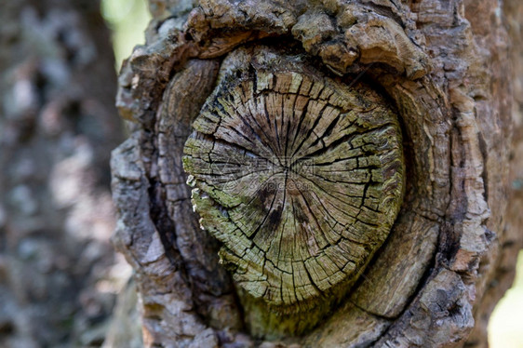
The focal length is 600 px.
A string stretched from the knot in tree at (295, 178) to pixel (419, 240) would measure 68 millimetres.
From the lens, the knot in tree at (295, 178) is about 279 millimetres away.
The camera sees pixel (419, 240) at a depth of 289 millimetres.
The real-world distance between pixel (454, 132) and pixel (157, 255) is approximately 157 millimetres.
